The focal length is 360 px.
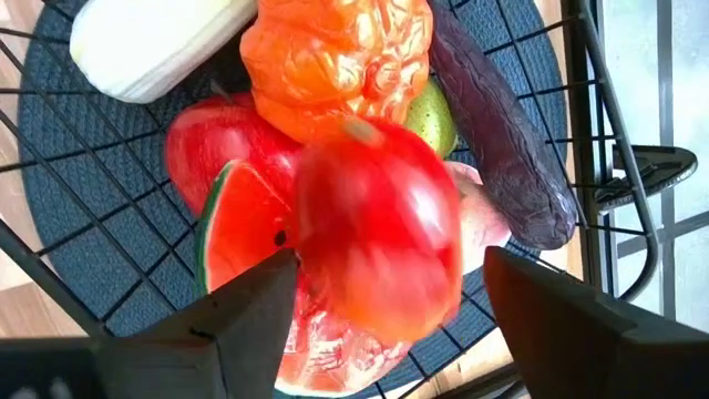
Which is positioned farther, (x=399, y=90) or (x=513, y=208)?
(x=513, y=208)

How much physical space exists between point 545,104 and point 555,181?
0.434ft

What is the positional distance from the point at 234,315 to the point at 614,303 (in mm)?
72

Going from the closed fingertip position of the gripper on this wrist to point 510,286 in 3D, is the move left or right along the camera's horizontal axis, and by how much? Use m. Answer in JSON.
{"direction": "right", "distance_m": 0.026}

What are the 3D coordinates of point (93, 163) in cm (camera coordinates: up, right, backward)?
(2.2, -16.2, -21.4)

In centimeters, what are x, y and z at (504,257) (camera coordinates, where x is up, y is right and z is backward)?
(-1.5, 3.8, -9.5)

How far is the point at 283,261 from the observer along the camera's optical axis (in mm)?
93

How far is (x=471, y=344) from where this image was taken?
0.315m

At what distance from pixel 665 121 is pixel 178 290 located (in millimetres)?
433

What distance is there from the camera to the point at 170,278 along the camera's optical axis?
0.239 metres

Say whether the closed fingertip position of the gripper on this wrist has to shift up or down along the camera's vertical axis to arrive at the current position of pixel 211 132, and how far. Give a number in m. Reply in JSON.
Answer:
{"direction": "up", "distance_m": 0.048}

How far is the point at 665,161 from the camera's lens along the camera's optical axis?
317 millimetres

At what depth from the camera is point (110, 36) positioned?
6.45 inches

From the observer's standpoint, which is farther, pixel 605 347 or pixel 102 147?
pixel 102 147

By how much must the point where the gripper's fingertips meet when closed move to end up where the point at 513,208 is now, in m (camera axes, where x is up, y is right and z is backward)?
(0.013, 0.075, -0.091)

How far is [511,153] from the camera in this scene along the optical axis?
192mm

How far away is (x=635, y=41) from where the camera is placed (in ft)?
1.000

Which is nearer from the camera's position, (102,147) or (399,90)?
(399,90)

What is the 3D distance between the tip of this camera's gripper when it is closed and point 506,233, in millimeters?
125

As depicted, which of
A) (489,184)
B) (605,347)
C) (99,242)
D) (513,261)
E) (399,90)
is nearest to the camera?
(605,347)

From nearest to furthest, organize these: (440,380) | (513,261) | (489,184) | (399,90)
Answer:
1. (513,261)
2. (399,90)
3. (489,184)
4. (440,380)

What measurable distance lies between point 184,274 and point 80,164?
0.091m

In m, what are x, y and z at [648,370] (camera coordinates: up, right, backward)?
(-0.025, 0.042, -0.052)

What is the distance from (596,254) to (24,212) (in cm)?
43.8

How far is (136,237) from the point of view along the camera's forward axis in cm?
22.8

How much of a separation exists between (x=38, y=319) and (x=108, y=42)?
0.589 ft

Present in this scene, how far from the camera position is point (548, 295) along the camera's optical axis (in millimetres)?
74
